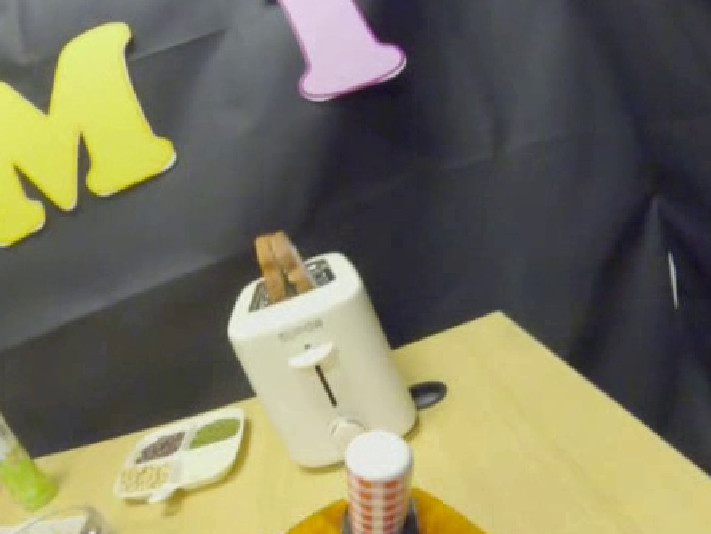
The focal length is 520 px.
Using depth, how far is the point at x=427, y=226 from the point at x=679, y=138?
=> 41.6 centimetres
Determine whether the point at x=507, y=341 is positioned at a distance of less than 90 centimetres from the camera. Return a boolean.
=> True
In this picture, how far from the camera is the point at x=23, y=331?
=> 68.8 centimetres
